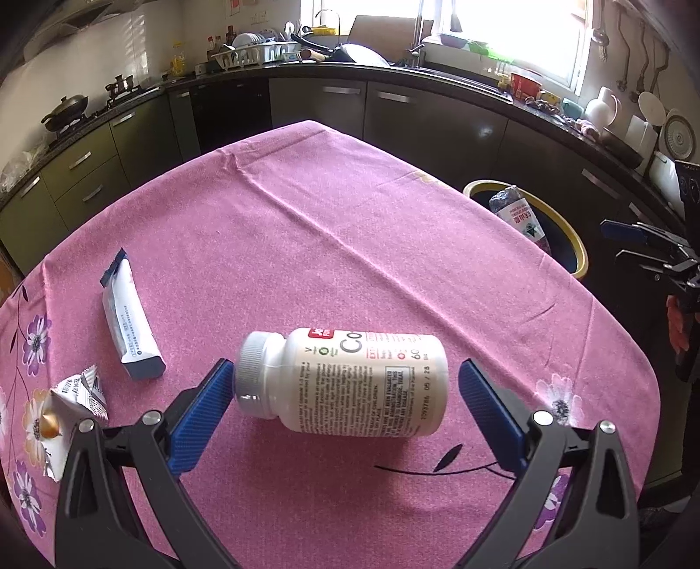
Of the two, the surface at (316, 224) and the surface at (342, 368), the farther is the surface at (316, 224).
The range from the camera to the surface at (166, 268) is 183 mm.
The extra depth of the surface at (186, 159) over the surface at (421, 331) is 1191 mm.
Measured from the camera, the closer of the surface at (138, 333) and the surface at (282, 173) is the surface at (138, 333).
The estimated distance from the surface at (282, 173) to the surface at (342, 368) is 249 mm.
